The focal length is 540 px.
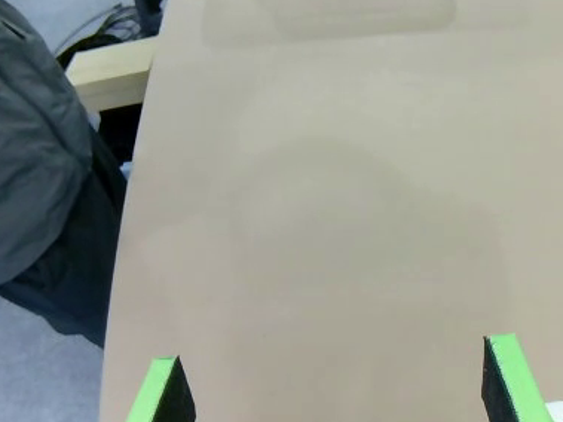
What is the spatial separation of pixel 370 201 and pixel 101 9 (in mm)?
2116

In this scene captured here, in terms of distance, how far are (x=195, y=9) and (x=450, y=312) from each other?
1.751ft

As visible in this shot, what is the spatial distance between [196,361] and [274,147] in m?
0.241

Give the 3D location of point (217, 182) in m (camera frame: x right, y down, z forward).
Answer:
(-0.069, -0.031, 0.575)

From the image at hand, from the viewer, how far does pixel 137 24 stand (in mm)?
2113

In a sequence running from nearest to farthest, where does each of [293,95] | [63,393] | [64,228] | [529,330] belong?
[529,330] < [293,95] < [64,228] < [63,393]

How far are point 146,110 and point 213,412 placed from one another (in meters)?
0.368

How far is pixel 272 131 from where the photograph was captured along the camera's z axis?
595 millimetres

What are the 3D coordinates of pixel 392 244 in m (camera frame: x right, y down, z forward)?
(0.106, 0.032, 0.507)

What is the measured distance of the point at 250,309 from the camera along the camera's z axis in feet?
1.642

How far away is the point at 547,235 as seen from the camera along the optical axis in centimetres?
48.3

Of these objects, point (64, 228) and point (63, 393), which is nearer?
point (64, 228)

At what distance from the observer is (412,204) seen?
1.722ft

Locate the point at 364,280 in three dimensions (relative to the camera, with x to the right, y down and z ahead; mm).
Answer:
(77, 64, 496)

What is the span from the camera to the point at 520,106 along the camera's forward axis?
1.835 ft

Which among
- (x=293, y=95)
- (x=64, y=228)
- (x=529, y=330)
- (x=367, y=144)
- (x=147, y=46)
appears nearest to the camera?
(x=529, y=330)

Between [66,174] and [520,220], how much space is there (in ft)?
1.803

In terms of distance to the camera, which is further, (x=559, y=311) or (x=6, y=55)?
(x=6, y=55)

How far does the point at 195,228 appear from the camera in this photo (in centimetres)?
55.2

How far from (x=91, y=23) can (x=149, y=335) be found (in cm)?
206.0

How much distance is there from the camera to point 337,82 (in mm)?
615

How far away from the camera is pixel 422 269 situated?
49.0 centimetres

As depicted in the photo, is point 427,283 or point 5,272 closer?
point 427,283
